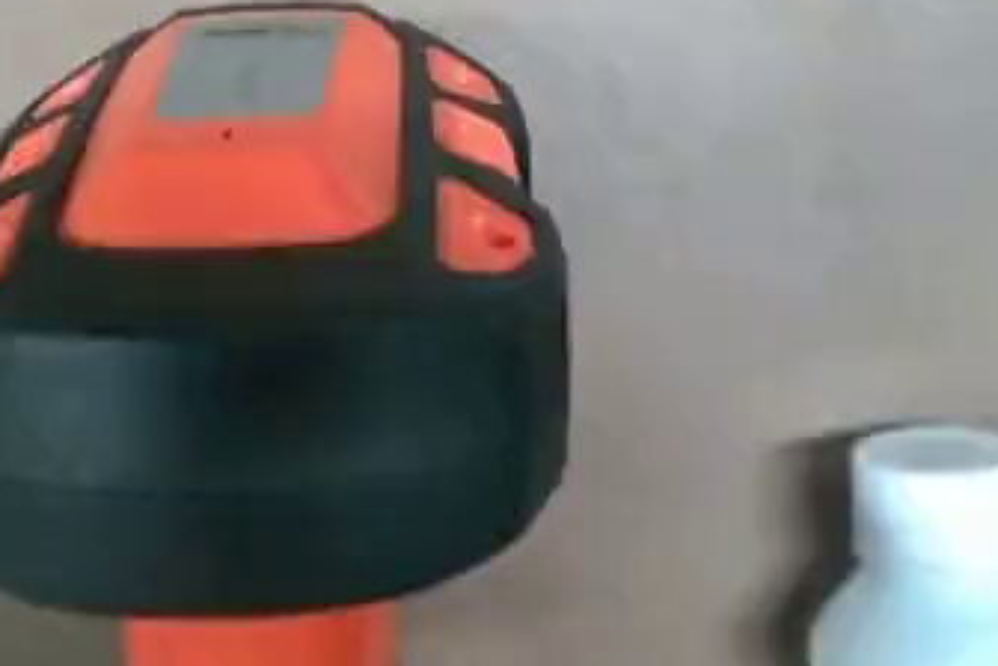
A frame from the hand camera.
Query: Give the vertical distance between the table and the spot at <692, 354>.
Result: 0.000 m
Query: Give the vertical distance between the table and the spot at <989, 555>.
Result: 0.033 m
